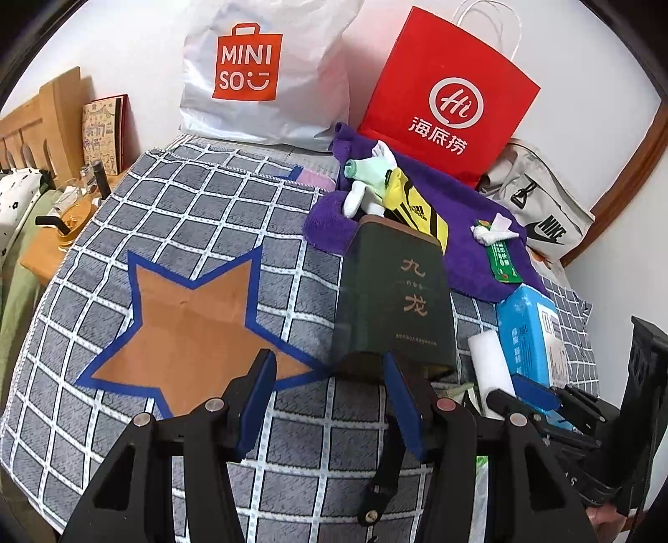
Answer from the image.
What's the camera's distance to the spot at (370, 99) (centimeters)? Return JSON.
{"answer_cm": 33.4}

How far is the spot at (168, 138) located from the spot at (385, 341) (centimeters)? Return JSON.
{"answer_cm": 64.8}

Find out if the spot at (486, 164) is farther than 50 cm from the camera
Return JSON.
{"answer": false}

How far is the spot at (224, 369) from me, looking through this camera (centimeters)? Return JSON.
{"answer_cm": 16.5}

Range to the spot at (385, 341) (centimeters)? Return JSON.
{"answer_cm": 14.5}

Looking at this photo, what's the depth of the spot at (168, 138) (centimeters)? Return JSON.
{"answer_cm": 44.5}

